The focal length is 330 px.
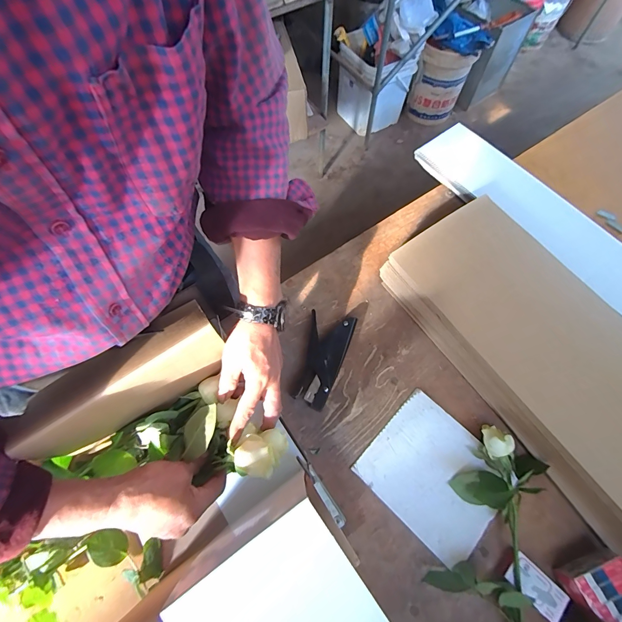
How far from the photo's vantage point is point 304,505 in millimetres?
243

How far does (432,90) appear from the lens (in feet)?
4.963

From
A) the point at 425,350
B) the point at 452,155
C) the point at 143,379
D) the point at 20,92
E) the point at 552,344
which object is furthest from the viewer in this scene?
the point at 452,155

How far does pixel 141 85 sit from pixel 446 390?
0.511m

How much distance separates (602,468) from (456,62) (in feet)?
5.308

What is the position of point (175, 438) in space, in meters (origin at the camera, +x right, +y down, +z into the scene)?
(-0.168, 0.159, 0.406)

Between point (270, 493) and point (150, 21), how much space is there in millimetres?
451

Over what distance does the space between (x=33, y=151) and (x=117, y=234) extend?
3.44 inches

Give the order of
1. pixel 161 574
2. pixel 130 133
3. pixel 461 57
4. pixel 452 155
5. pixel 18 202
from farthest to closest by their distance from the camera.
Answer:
pixel 461 57 > pixel 452 155 > pixel 161 574 > pixel 130 133 > pixel 18 202

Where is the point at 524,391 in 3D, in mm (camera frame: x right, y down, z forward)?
(280, 106, 427)

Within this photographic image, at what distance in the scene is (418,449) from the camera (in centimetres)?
46.5

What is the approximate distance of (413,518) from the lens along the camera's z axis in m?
0.434

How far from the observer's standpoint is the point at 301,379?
0.496m

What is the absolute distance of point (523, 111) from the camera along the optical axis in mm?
1690

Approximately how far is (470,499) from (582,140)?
76.1 centimetres

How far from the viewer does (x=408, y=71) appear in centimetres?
143.9

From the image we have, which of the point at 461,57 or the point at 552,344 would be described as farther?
the point at 461,57

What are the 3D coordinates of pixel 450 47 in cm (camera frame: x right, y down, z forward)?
(59.1, -111.8, 138.1)

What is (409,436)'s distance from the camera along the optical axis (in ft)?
1.548

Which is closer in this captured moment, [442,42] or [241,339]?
[241,339]

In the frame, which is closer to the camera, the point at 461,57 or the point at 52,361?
the point at 52,361

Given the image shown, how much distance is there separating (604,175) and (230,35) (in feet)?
2.585

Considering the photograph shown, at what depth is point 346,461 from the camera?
45.9cm
